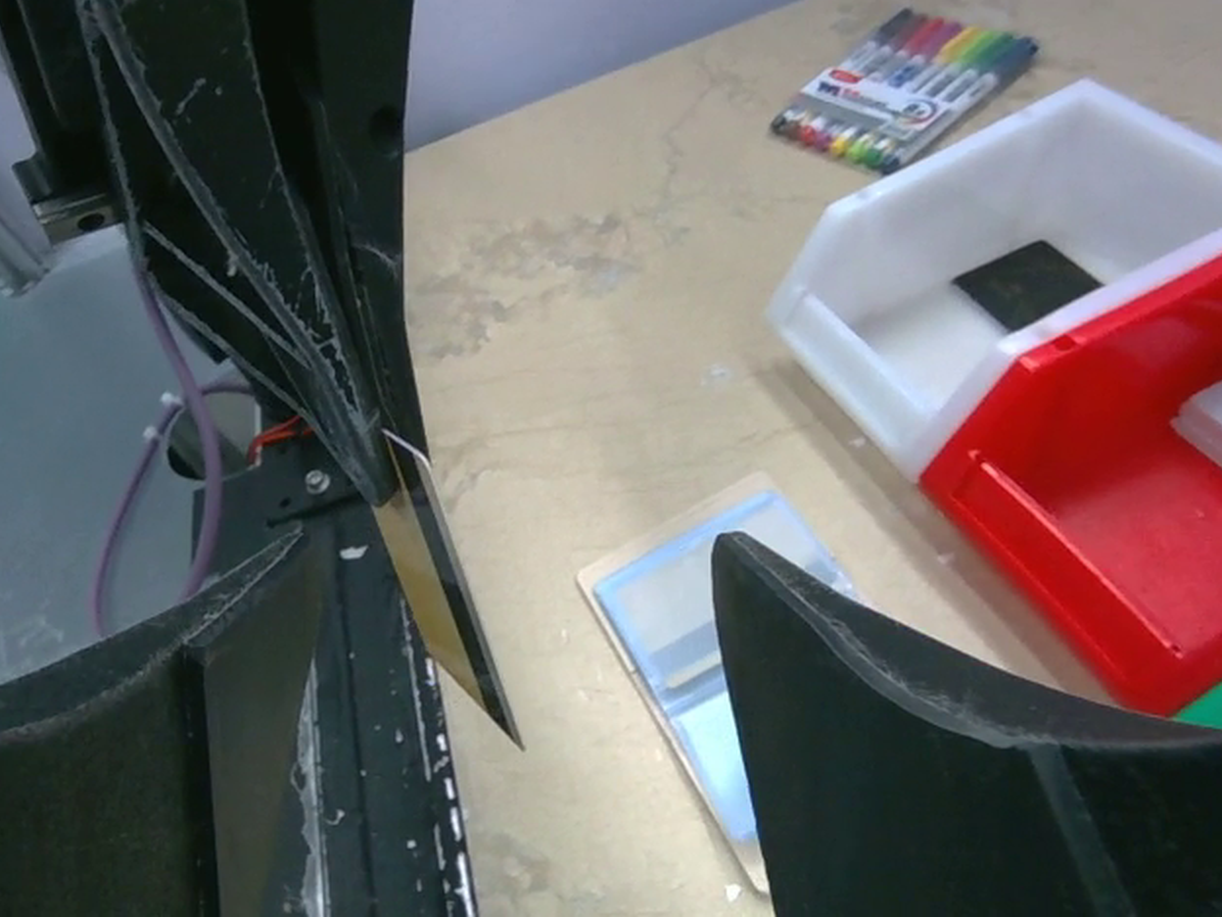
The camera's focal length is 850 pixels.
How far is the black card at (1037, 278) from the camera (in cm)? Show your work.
Real size ≈ 5.4 cm
Opposite edges: (980, 307), (1073, 261)
Apparent size = √((1073 - 980)² + (307 - 261)²) = 104 px
Distance from the camera = focal length · real size / apparent size = 850 · 5.4 / 104 = 44.1 cm
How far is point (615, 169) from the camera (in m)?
0.593
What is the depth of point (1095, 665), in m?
0.296
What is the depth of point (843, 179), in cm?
52.1
